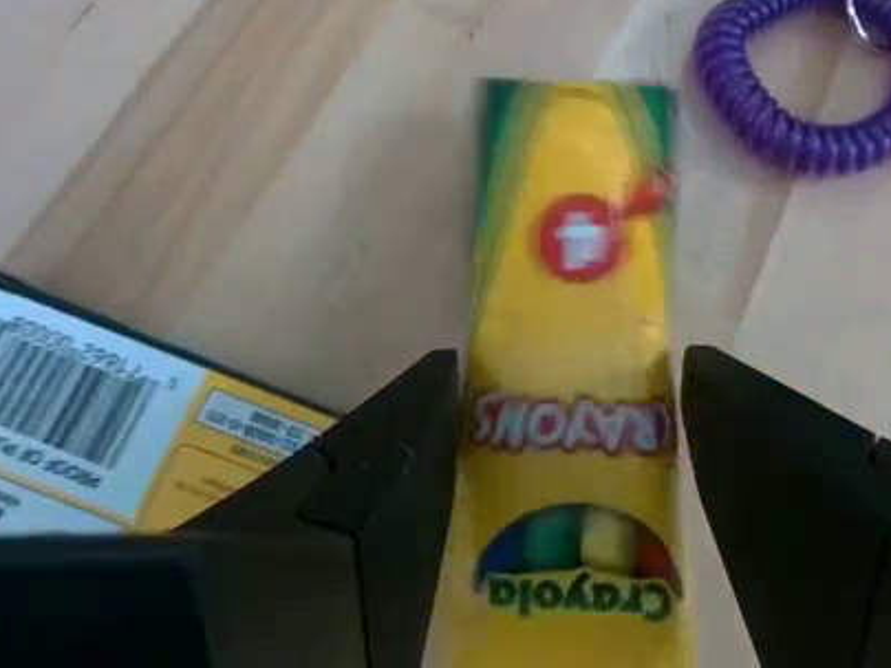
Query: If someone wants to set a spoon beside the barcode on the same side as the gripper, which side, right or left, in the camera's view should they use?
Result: right
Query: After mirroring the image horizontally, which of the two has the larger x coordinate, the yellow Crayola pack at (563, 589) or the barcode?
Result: the barcode
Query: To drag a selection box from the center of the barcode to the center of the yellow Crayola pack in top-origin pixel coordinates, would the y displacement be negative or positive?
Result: positive
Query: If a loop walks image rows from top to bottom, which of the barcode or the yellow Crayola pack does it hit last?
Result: the yellow Crayola pack
